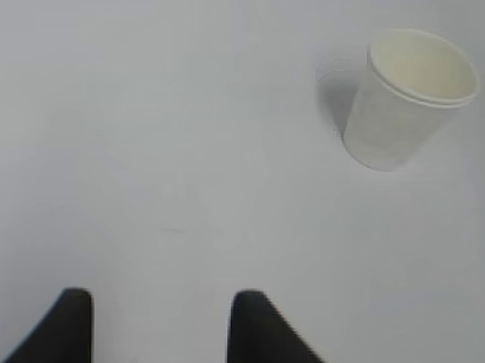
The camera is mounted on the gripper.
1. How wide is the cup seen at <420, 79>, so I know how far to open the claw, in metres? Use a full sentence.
The physical width of the cup seen at <420, 79> comes out to 0.062 m.
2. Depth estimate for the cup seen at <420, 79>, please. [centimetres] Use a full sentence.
The cup seen at <420, 79> has a depth from the camera of 41.0 cm.
